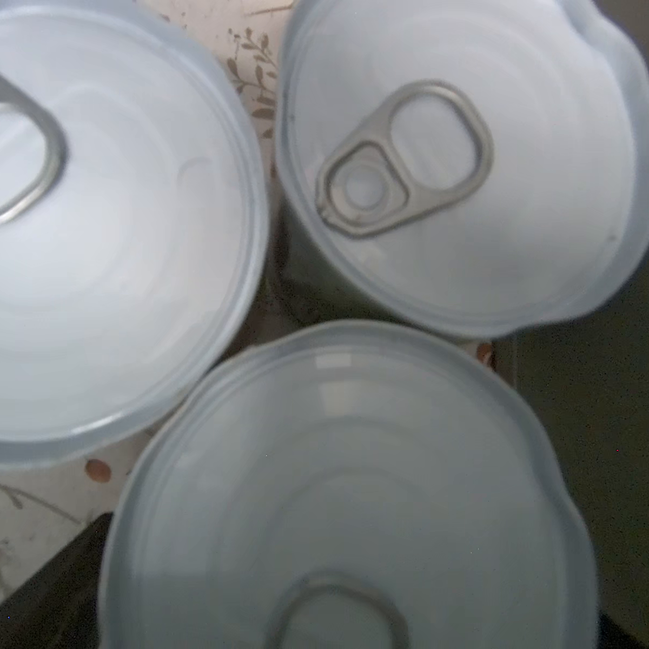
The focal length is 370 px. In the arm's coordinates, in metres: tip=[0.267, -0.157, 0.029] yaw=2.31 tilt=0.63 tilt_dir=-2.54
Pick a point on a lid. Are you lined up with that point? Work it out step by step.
Lid: pixel (344, 505)
Where the gripper would land if it went straight down: (289, 535)
Error right in the picture ≈ 0.004 m
Error up in the picture ≈ 0.018 m
Picture right, in the arm's axes = (cos(yaw), sin(yaw)) = (cos(2.31), sin(2.31)) = (-0.674, 0.739)
Picture up, in the arm's axes = (-sin(yaw), cos(yaw)) = (-0.739, -0.674)
Move = error right · picture right + error up · picture up = 0.004 · (-0.674, 0.739) + 0.018 · (-0.739, -0.674) = (-0.016, -0.009) m
Target = tip + move = (0.267, -0.157) + (-0.016, -0.009) = (0.251, -0.166) m
Length of the move = √((-0.016)² + (-0.009)²) = 0.018 m
Lined up (within 0.02 m)? 0.018 < 0.02, so yes
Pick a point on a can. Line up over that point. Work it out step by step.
Can: pixel (19, 179)
Where the gripper would land if it went straight down: (289, 535)
Error right in the picture ≈ -0.048 m
Error up in the picture ≈ 0.067 m
Picture right, in the arm's axes = (cos(yaw), sin(yaw)) = (cos(2.31), sin(2.31)) = (-0.674, 0.739)
Picture up, in the arm's axes = (-sin(yaw), cos(yaw)) = (-0.739, -0.674)
Move = error right · picture right + error up · picture up = -0.048 · (-0.674, 0.739) + 0.067 · (-0.739, -0.674) = (-0.017, -0.081) m
Target = tip + move = (0.267, -0.157) + (-0.017, -0.081) = (0.250, -0.238) m
Length of the move = √((-0.017)² + (-0.081)²) = 0.083 m
Lined up to begin with (within 0.02 m)? 0.083 ≥ 0.02, so no
